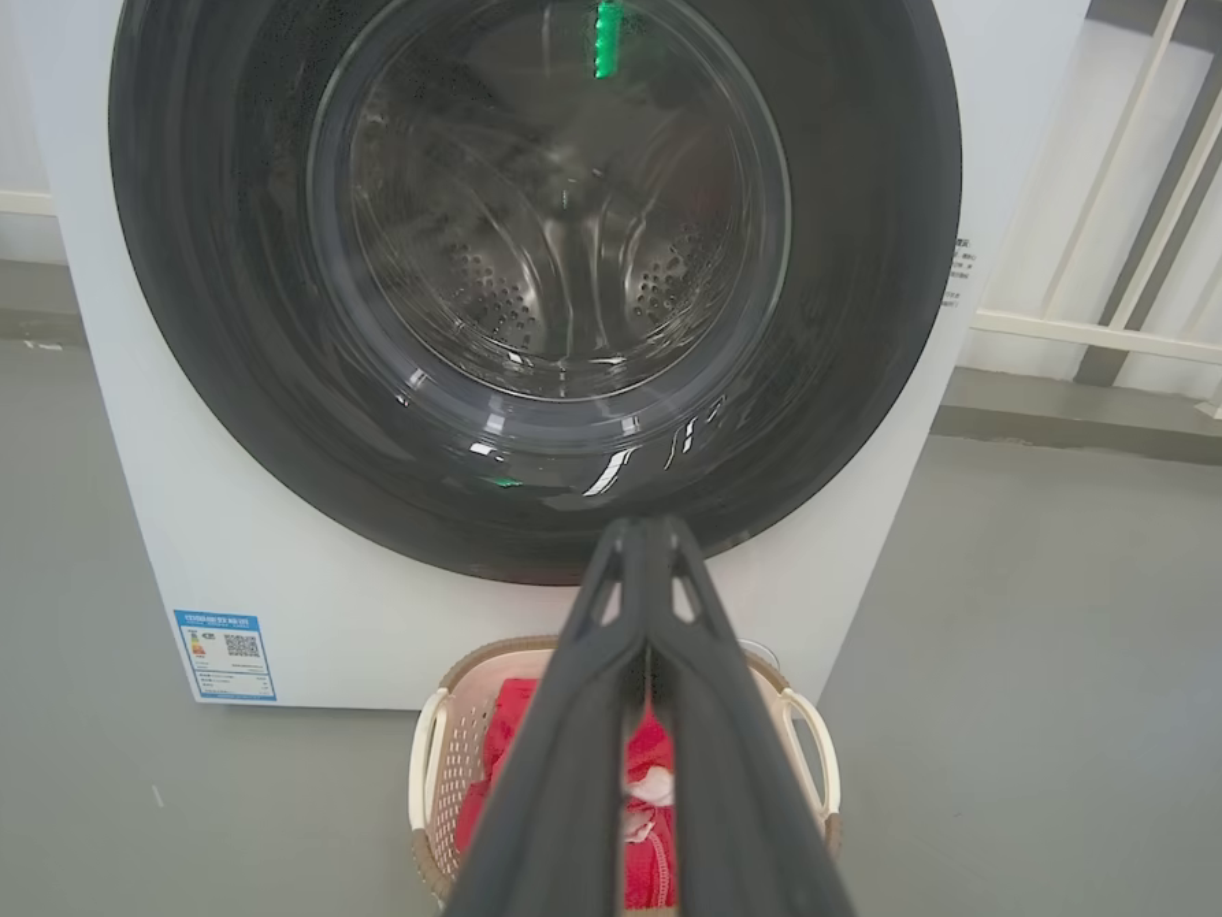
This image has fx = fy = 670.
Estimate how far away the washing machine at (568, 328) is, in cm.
44.1
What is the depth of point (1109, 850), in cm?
57.5
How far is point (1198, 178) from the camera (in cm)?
130.4
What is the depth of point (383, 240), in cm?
44.0
